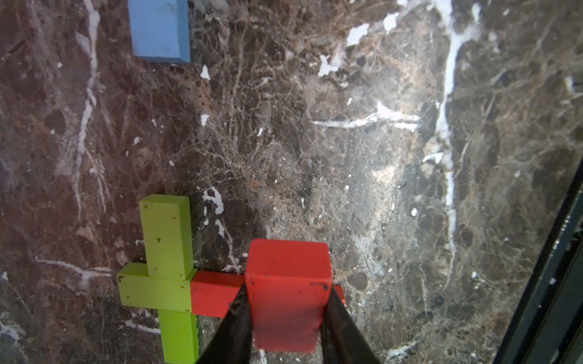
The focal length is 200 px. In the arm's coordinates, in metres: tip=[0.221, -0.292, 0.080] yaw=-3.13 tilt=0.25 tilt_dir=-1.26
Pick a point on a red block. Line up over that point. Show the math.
Red block: pixel (285, 258)
Where the gripper would land: (286, 291)
Error right in the image ≈ 0.001 m
Error up in the image ≈ 0.025 m
Image right, in the arm's axes = (cos(yaw), sin(yaw)) = (cos(-3.13), sin(-3.13)) = (-1.000, -0.012)
Image up, in the arm's axes = (-sin(yaw), cos(yaw)) = (0.012, -1.000)
Move = error right * image right + error up * image up = 0.001 * (-1.000, -0.012) + 0.025 * (0.012, -1.000) = (-0.001, -0.025) m
New position = tip + move = (0.221, -0.292) + (-0.001, -0.025) = (0.220, -0.317) m
Length of the move = sqrt((-0.001)^2 + (-0.025)^2) = 0.025 m
Lined up before moving (within 0.02 m)? 0.025 >= 0.02, so no
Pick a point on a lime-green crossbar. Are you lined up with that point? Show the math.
Lime-green crossbar: pixel (167, 233)
Where the gripper would land: (286, 291)
Error right in the image ≈ -0.091 m
Error up in the image ≈ -0.002 m
Image right, in the arm's axes = (cos(yaw), sin(yaw)) = (cos(-3.13), sin(-3.13)) = (-1.000, -0.012)
Image up, in the arm's axes = (-sin(yaw), cos(yaw)) = (0.012, -1.000)
Move = error right * image right + error up * image up = -0.091 * (-1.000, -0.012) + (-0.002) * (0.012, -1.000) = (0.091, 0.003) m
New position = tip + move = (0.221, -0.292) + (0.091, 0.003) = (0.312, -0.289) m
Length of the move = sqrt(0.091^2 + 0.003^2) = 0.091 m
Lined up (within 0.02 m)? 0.091 >= 0.02, so no
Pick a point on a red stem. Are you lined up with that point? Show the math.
Red stem: pixel (214, 293)
Where the gripper would land: (286, 291)
Error right in the image ≈ -0.062 m
Error up in the image ≈ -0.050 m
Image right, in the arm's axes = (cos(yaw), sin(yaw)) = (cos(-3.13), sin(-3.13)) = (-1.000, -0.012)
Image up, in the arm's axes = (-sin(yaw), cos(yaw)) = (0.012, -1.000)
Move = error right * image right + error up * image up = -0.062 * (-1.000, -0.012) + (-0.050) * (0.012, -1.000) = (0.061, 0.051) m
New position = tip + move = (0.221, -0.292) + (0.061, 0.051) = (0.282, -0.241) m
Length of the move = sqrt(0.061^2 + 0.051^2) = 0.080 m
Lined up (within 0.02 m)? 0.080 >= 0.02, so no
